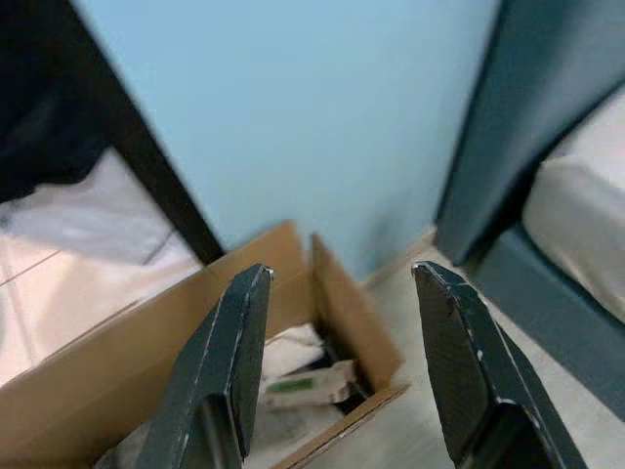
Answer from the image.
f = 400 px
How far back from the spot at (122,333) is the spot at (609,148) along the optical axis in cm? Digits only.
Answer: 9.0
Give me the range from the camera to the spot at (247,331). Measure in cm. Digits only.
Answer: 8.2
From the camera, how far is the spot at (391,370) in cm? Digits only.
Answer: 44.5
Could you check which is nearer to the camera, the spot at (246,342) or the spot at (204,209)?
Answer: spot at (246,342)
